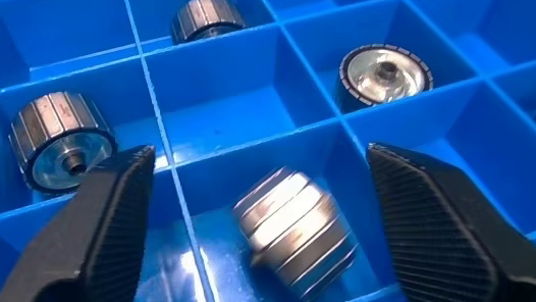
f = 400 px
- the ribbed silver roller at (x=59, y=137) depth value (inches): 5.1
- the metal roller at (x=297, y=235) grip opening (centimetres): 3.5
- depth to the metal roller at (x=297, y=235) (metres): 0.113
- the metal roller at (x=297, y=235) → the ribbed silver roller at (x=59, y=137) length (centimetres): 8.0
